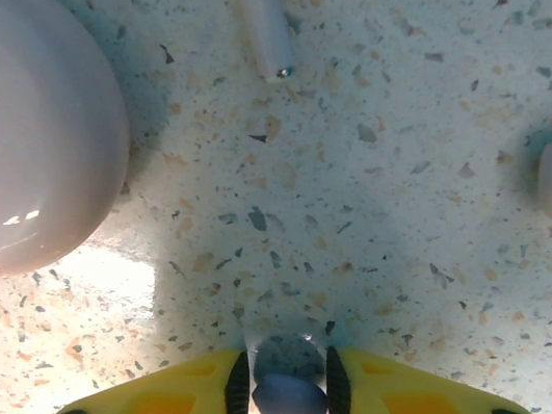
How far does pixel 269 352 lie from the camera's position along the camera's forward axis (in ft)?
0.298

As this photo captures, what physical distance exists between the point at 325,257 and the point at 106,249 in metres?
0.045

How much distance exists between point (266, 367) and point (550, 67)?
8.3cm

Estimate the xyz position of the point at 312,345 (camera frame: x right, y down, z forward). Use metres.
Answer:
(0.008, 0.031, 0.090)

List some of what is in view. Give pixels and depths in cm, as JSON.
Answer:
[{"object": "speckled worktop", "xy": [383, 223], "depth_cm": 8.2}, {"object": "purple earbud", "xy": [290, 410], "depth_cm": 8.6}]

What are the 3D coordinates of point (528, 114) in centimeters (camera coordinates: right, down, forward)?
(4.7, -1.7, 7.6)

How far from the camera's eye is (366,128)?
76mm

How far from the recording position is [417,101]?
0.245 feet

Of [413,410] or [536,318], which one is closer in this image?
[413,410]

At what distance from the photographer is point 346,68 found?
2.87 inches

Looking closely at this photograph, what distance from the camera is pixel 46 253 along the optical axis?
0.066m

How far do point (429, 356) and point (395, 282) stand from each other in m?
0.021

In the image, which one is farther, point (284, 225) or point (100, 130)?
point (284, 225)

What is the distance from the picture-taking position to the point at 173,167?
7.8 centimetres

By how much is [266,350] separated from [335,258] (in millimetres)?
27

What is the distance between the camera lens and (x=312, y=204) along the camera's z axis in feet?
0.264

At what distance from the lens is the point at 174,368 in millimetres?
77
